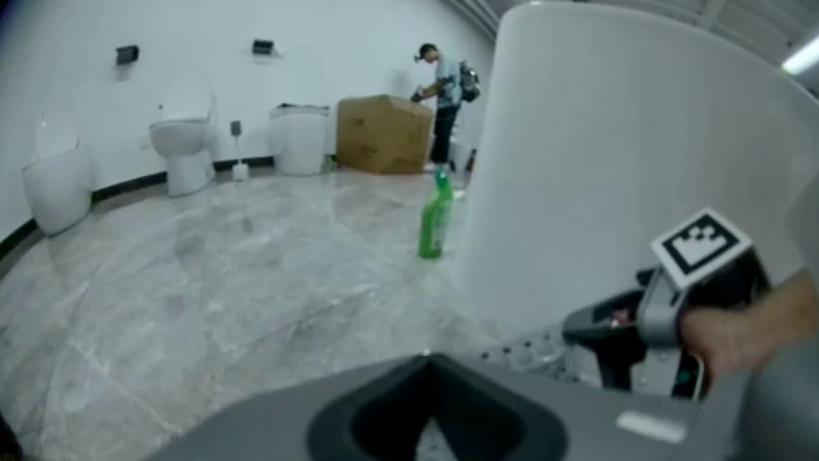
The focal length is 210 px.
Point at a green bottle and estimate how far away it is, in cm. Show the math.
Position in the image: (436, 213)
Edges: (427, 257), (444, 173)
Span in pixels = √((444 − 427)² + (257 − 173)²) = 86 px
Physical span ≈ 22.1 cm
Distance = focal length × physical span ÷ span in pixels = 210 × 22.1 ÷ 86 = 54.0 cm
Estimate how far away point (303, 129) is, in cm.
118.3
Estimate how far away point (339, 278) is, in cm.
44.6
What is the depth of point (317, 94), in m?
1.639
